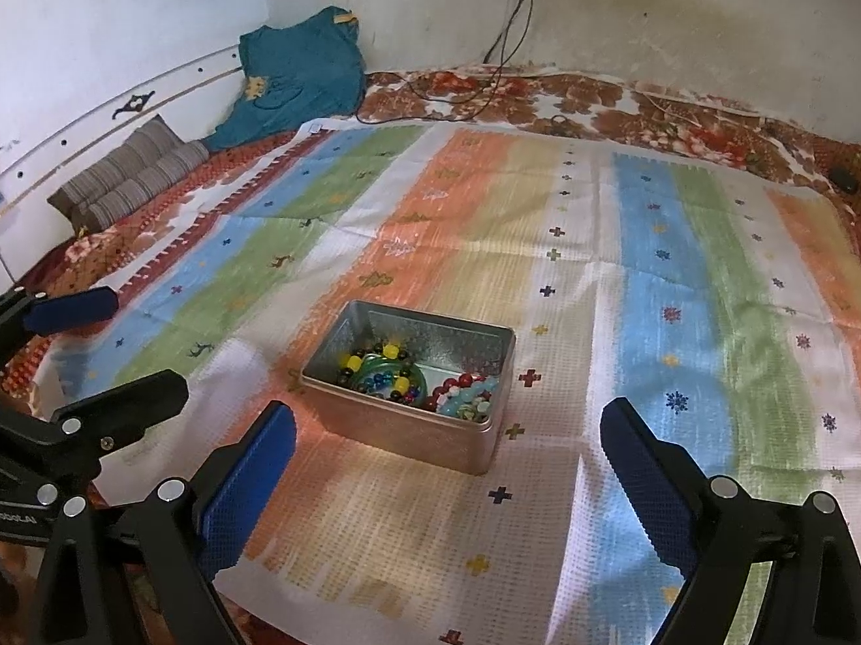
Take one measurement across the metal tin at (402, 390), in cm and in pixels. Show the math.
Real span ≈ 11.2 cm
Edge pixels: (388, 450), (422, 312)
Span in pixels = sqrt((422 - 388)^2 + (450 - 312)^2) = 142 px
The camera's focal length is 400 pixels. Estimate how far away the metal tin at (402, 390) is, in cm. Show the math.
Distance = focal length * real span / span in pixels = 400 * 11.2 / 142 = 31.5 cm
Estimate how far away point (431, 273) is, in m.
0.45
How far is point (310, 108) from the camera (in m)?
0.89
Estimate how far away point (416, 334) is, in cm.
33.5
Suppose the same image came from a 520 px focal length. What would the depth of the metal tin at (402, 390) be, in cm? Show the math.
Distance = focal length * real span / span in pixels = 520 * 11.2 / 142 = 41.0 cm
